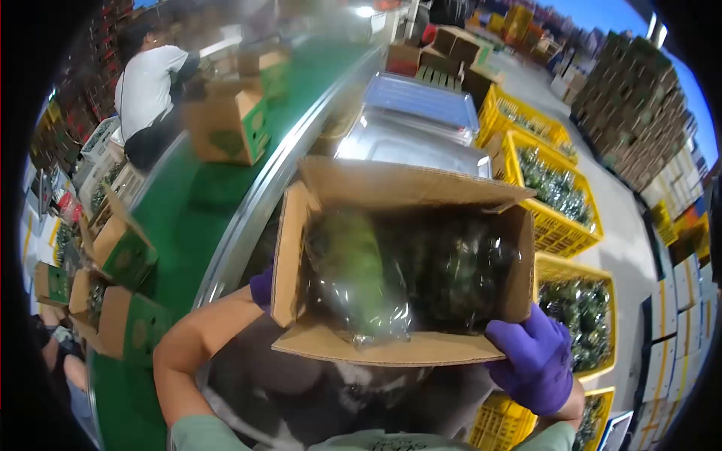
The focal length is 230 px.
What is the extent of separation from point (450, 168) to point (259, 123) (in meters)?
0.445

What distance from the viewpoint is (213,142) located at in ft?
1.378

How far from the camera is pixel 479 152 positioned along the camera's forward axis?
535mm

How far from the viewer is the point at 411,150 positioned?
1.621ft

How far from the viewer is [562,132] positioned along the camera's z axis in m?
1.102

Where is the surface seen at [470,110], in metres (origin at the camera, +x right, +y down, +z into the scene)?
(0.290, -0.365, 0.595)

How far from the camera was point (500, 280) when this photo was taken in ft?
0.593

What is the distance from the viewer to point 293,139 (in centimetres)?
53.6

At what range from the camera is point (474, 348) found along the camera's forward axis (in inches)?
6.16

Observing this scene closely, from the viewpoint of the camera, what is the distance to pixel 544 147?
862 mm

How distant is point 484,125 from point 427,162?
0.888 m

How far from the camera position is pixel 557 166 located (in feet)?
2.982

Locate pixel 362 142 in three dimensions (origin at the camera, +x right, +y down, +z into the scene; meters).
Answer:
(-0.030, -0.198, 0.496)

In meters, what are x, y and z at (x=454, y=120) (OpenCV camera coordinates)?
(0.217, -0.302, 0.557)
